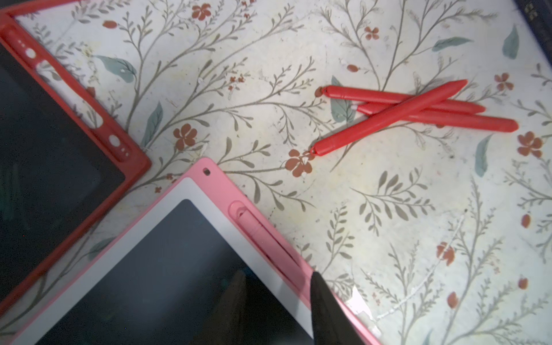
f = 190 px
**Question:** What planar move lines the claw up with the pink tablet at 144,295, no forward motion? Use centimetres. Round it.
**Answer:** 7 cm to the left and 1 cm down

